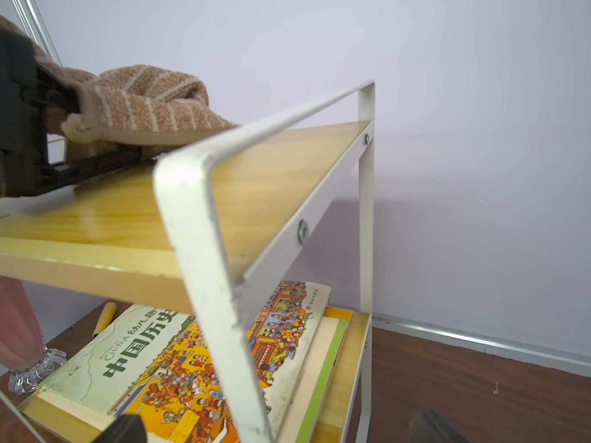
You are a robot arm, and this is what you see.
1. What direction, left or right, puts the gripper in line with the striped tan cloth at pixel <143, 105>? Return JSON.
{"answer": "left"}
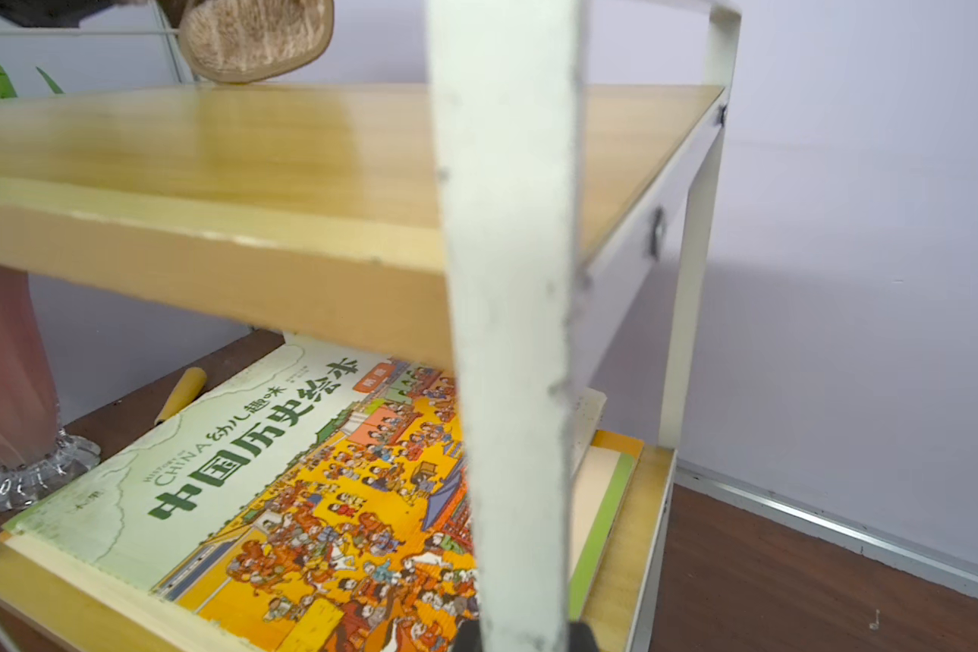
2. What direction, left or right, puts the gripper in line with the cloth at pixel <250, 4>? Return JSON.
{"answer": "left"}
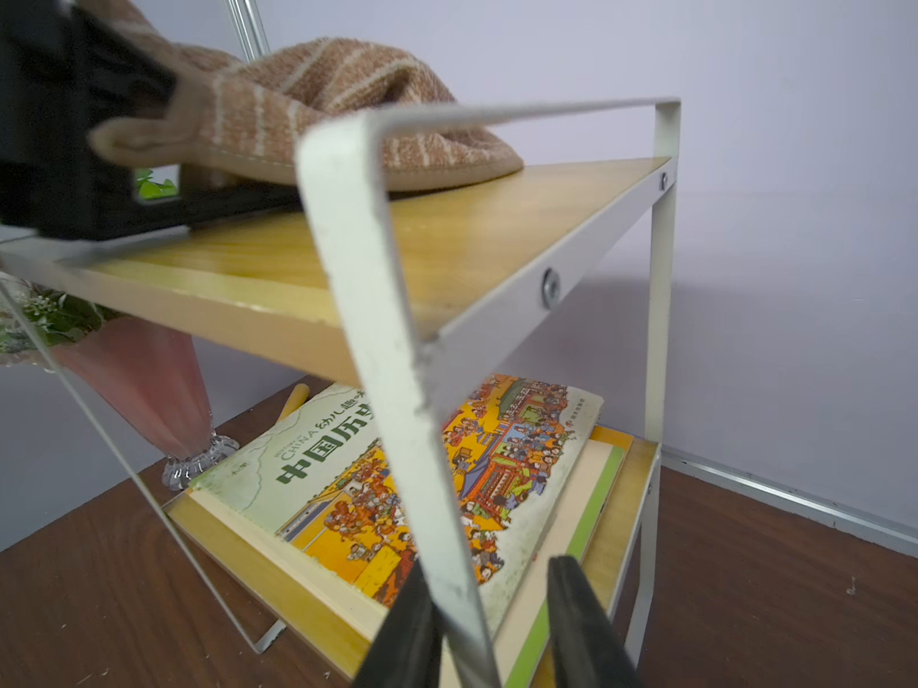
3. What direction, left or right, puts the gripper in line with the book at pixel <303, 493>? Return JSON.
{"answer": "left"}
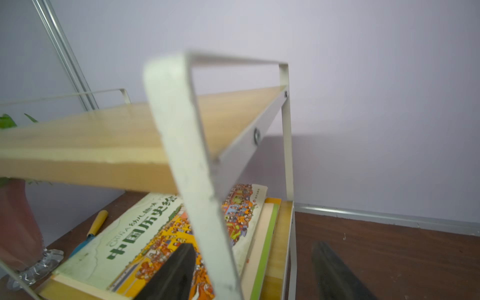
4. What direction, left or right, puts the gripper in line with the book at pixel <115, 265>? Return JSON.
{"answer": "left"}
